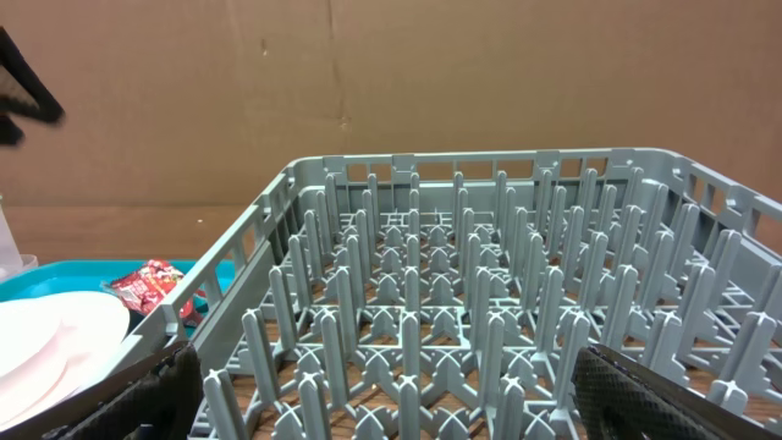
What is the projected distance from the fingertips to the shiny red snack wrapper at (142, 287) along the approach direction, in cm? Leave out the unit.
26.8
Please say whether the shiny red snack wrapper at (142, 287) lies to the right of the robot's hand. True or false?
false
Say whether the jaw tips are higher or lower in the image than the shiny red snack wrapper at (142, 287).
lower
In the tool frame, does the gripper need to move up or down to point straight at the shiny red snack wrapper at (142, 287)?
down
